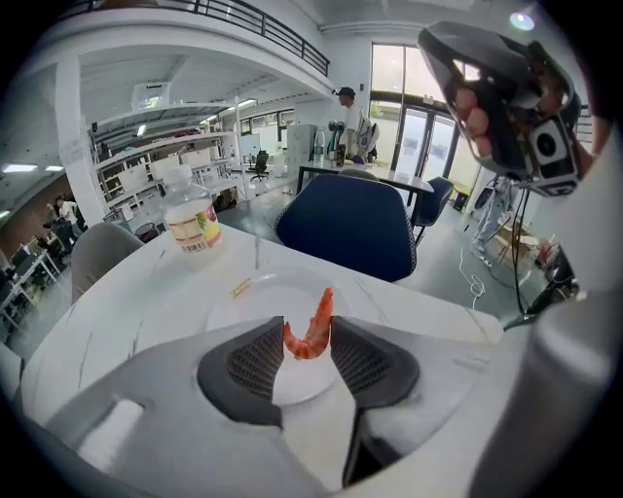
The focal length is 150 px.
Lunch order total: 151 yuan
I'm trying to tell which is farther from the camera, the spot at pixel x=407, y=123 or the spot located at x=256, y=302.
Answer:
I'd go with the spot at pixel x=407, y=123.
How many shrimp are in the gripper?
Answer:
One
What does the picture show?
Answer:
A gripper holds an orange shrimp over a white plate on a marbled table, with a bottle nearby and a bright open workspace behind.
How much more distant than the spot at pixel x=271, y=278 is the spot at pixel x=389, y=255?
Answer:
7.4 inches.
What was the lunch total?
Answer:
151 yuan
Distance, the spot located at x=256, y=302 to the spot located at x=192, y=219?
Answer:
About 5.5 inches, straight-line.
